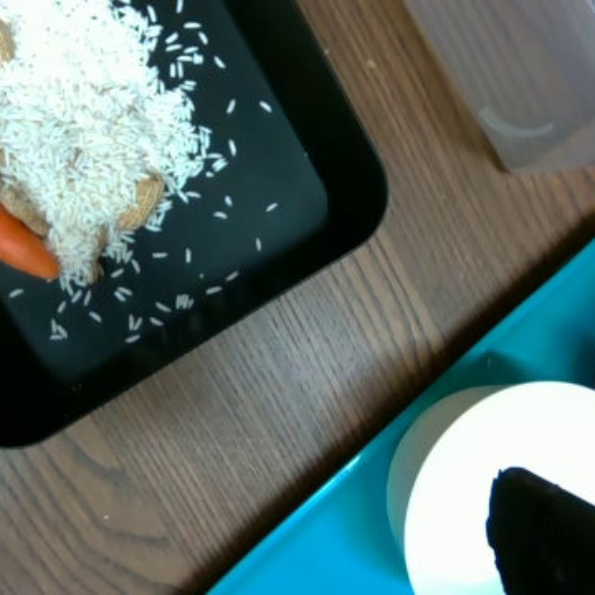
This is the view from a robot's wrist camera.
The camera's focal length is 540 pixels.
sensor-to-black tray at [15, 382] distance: 23 centimeters
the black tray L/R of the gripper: Left
